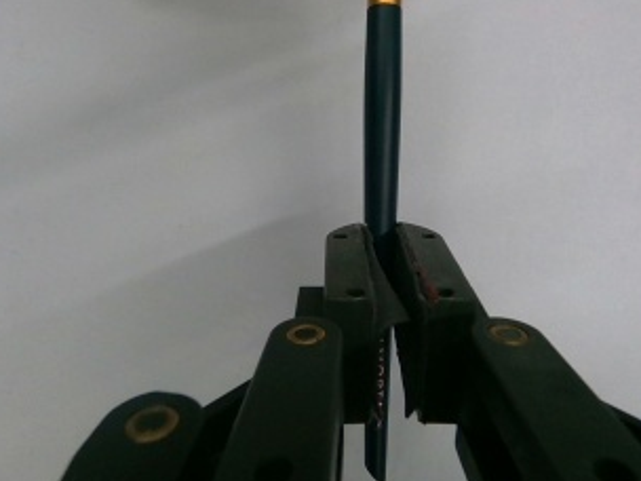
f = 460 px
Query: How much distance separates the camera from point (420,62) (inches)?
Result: 5.6 inches
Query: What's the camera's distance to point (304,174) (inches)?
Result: 5.4 inches
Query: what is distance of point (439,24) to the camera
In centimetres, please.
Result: 14.4 centimetres
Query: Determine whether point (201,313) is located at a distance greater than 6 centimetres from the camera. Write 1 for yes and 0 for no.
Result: 1
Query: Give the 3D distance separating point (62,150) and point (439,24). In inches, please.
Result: 4.7 inches
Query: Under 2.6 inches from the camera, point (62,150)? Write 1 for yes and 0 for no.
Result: 0
